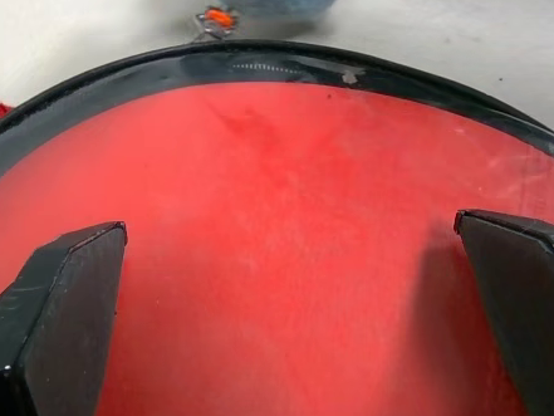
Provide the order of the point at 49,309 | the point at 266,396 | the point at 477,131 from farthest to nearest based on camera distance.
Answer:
the point at 477,131 > the point at 266,396 > the point at 49,309

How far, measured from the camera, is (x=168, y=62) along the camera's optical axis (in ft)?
0.506

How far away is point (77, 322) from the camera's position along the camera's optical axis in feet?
0.251

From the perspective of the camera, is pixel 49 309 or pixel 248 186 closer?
pixel 49 309

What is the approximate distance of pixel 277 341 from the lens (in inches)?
3.94

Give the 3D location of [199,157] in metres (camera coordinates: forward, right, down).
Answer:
(0.130, -0.020, -0.013)

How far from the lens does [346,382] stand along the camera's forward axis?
0.311 ft

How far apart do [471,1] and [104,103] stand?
0.157 meters

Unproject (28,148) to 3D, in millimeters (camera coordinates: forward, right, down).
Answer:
(133, -69, -16)

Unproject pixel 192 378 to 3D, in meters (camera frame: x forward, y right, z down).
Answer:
(0.094, -0.016, 0.032)

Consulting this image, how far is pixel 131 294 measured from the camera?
0.104 metres

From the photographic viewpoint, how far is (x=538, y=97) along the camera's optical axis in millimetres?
167

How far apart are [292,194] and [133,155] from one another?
0.044m

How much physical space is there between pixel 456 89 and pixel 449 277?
0.064 m

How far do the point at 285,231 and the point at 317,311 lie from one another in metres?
0.020

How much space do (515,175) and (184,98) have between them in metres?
0.092

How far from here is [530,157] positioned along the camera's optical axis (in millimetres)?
128

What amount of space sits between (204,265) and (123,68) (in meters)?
0.079

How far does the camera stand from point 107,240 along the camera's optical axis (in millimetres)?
100

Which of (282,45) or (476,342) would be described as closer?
(476,342)

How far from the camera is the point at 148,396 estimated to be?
0.091m

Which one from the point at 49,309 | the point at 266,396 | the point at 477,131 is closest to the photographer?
the point at 49,309
